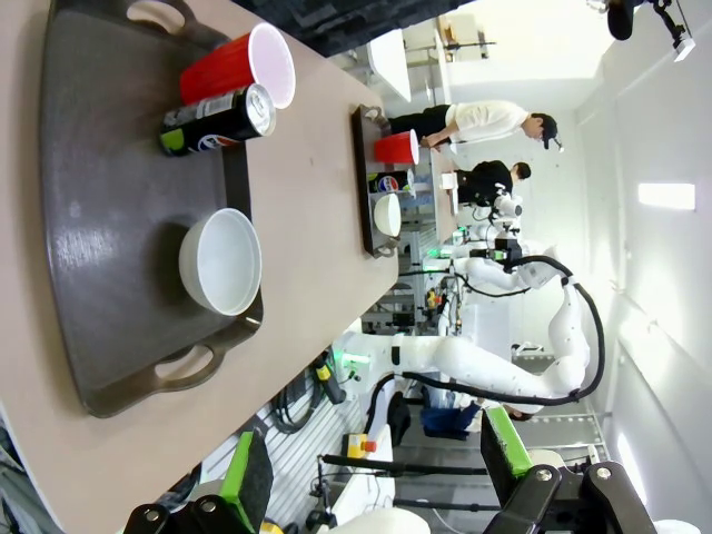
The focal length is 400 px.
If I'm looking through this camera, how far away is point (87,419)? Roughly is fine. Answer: around 0.30 metres
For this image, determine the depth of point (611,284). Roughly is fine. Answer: around 3.81 metres
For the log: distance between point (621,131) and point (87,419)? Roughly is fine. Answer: around 4.50 metres
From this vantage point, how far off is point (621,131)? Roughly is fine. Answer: around 3.25 metres
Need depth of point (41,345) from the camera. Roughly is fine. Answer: around 0.26 metres
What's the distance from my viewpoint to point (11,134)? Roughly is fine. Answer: around 0.22 metres
